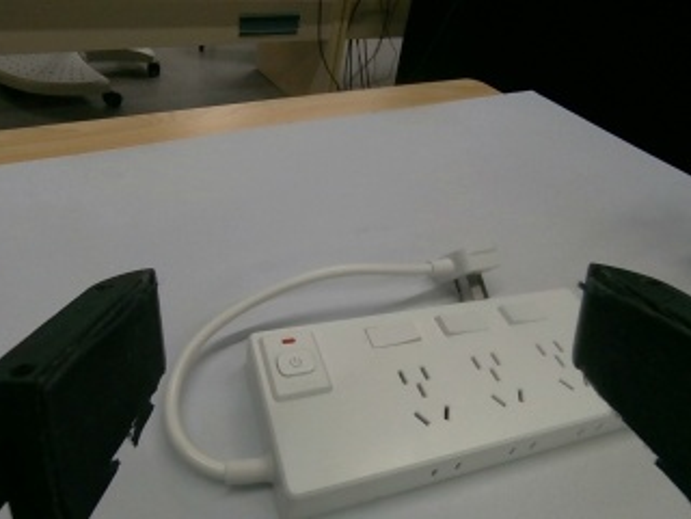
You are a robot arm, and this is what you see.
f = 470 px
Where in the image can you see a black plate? There isn't a black plate in this view.
